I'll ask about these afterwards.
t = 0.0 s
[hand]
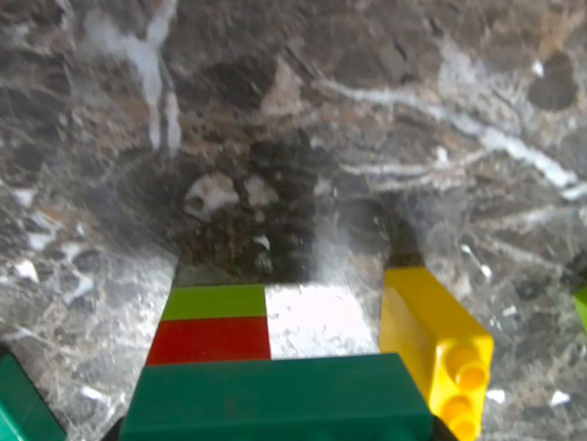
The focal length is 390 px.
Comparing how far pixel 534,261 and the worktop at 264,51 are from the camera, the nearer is the worktop at 264,51.
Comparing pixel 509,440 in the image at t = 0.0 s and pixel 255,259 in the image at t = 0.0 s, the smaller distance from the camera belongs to pixel 255,259 in the image at t = 0.0 s.
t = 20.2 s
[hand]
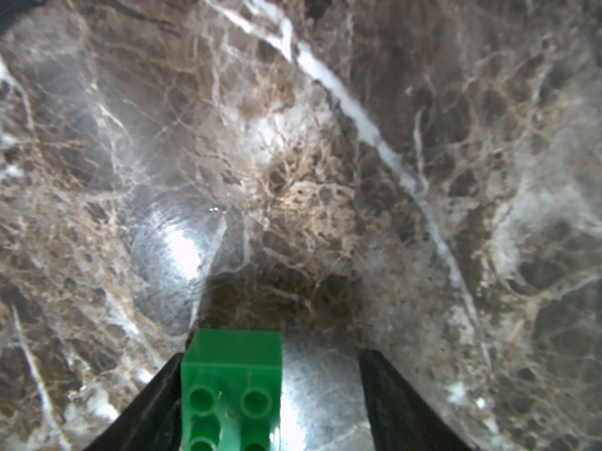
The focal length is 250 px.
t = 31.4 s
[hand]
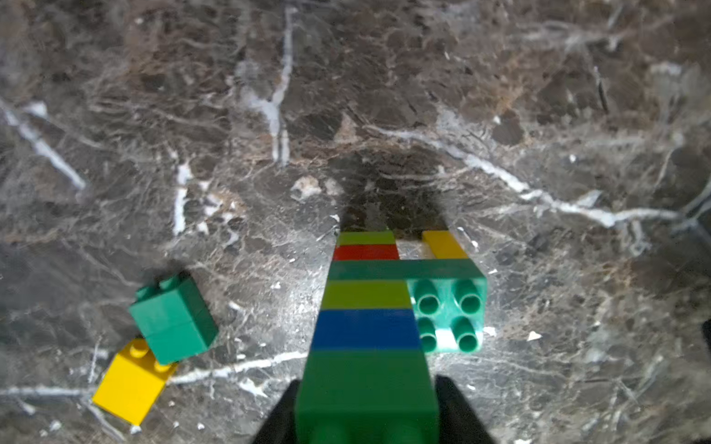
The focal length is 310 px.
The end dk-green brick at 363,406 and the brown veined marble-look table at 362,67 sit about 6 inches from each other.
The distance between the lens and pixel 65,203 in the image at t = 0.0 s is 5 inches.
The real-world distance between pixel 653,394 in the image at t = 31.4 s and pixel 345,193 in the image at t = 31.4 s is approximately 9 inches.
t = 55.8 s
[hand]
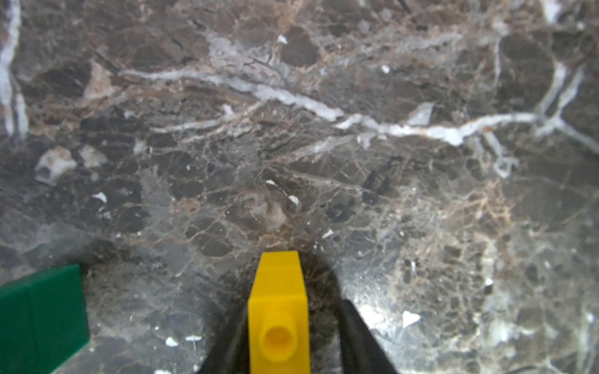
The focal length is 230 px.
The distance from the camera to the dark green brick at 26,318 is 3 inches.
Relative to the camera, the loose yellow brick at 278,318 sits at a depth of 2 inches.
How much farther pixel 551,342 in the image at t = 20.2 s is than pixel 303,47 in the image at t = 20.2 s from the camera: 1 inch.
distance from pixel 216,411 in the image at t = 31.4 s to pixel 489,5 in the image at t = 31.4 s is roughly 11 inches
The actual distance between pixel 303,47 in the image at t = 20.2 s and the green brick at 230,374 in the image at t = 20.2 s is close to 4 inches.
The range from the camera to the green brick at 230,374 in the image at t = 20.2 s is 3 inches.
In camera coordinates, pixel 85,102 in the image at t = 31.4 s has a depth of 6 inches.
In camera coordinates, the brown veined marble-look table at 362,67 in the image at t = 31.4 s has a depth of 6 inches.
